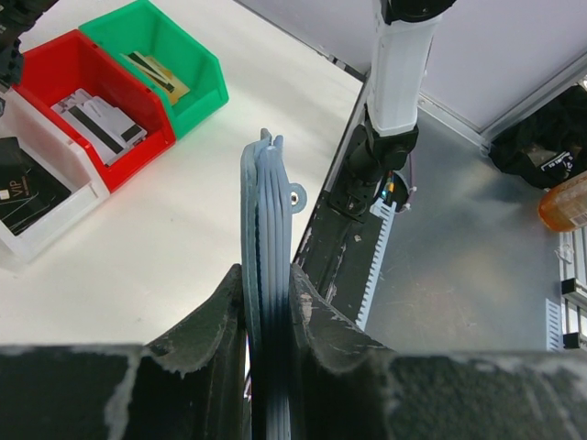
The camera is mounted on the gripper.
Query: At what distance from the camera does the spot at (31, 38) appear? Round it.
Result: Approximately 0.54 meters.
Query: For my depth test, please say which of the spot at (27, 128) and the spot at (166, 150) is the farther object.
Result: The spot at (166, 150).
Query: Need depth of the spot at (441, 197) from the camera. Round it.
Result: Approximately 0.75 meters.
